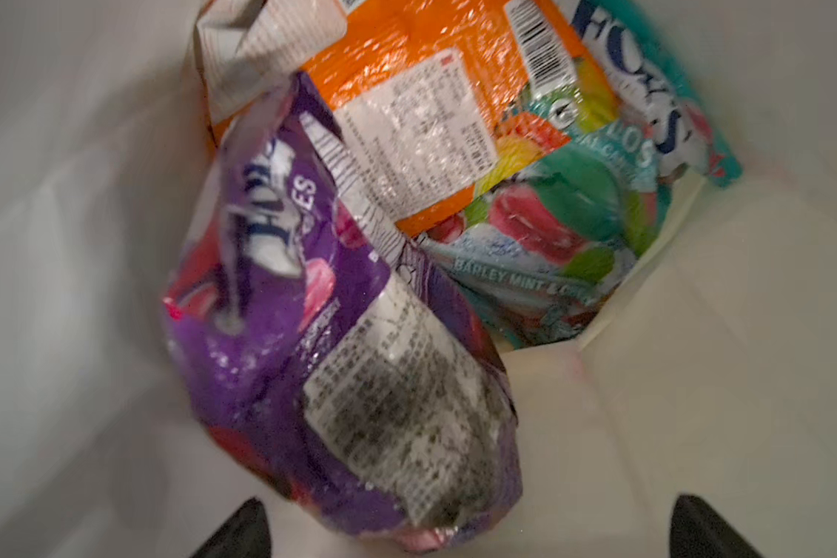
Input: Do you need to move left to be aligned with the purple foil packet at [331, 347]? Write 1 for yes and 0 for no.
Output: 1
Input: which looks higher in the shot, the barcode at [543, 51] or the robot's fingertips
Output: the barcode at [543, 51]
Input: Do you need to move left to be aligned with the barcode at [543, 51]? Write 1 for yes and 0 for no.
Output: 0
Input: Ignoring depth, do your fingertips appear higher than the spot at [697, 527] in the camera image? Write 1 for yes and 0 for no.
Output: 1
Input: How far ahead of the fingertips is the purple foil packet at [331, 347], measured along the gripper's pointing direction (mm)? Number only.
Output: 26
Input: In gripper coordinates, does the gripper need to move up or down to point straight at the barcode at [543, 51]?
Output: up
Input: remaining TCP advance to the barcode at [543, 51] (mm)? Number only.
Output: 118
